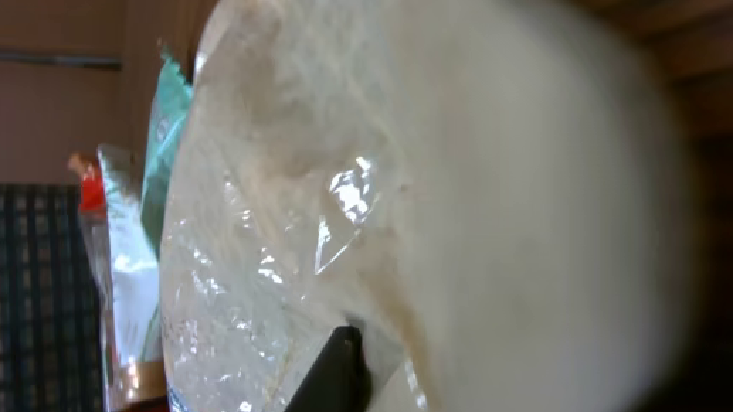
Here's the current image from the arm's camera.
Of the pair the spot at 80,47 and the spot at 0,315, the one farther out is the spot at 80,47.
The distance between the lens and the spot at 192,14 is 28cm.
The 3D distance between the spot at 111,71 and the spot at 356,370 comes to 117cm.
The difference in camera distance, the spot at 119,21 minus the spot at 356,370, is 76cm.
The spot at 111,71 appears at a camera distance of 104cm.
